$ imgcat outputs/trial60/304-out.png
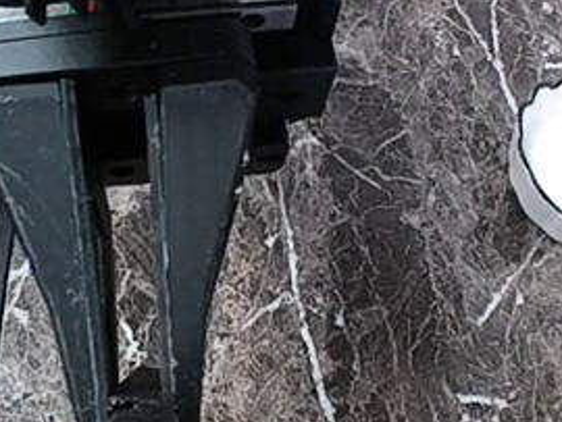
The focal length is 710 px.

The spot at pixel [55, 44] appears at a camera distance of 133 mm.
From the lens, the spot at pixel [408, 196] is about 522 mm away.
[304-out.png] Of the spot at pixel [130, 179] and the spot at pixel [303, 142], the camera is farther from the spot at pixel [303, 142].
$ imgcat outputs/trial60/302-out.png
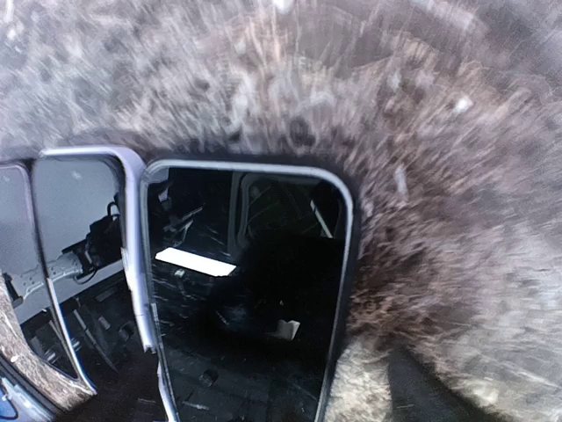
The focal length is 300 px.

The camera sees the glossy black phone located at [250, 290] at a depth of 101 mm.
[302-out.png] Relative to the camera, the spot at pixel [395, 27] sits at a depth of 75 mm.
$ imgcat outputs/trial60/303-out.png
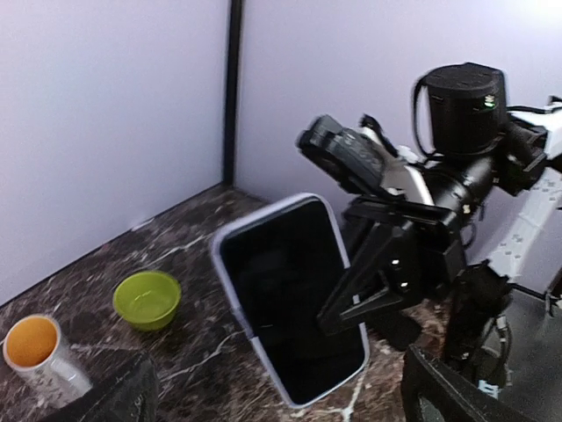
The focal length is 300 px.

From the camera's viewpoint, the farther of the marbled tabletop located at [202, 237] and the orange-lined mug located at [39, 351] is the marbled tabletop.
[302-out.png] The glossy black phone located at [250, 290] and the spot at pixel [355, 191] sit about 48 mm from each other.
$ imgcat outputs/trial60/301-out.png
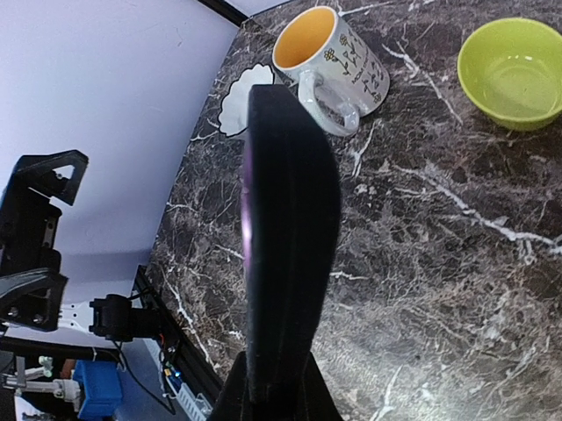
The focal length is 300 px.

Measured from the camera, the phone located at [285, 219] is 43 mm away.
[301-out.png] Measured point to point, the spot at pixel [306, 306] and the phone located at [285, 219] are 16 mm apart.
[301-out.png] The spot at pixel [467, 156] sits 243 mm from the camera.
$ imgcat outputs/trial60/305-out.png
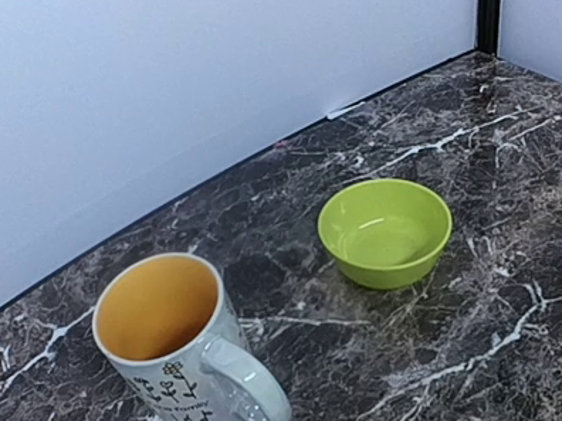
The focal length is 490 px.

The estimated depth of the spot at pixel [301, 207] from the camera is 517 mm.
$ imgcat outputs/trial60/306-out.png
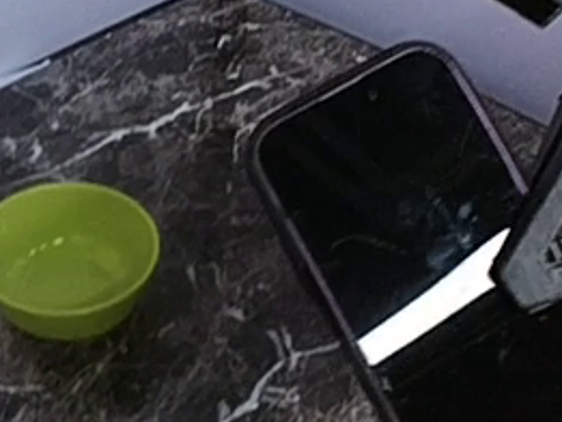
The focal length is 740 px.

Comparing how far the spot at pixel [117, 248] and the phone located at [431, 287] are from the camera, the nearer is the phone located at [431, 287].
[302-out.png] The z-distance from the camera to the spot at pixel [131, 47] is 101 mm.
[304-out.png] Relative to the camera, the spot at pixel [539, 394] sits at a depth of 473 mm.
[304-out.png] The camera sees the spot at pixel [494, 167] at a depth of 549 mm.
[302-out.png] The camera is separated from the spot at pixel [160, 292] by 108 mm.
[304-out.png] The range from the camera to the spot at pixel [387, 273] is 492 mm.
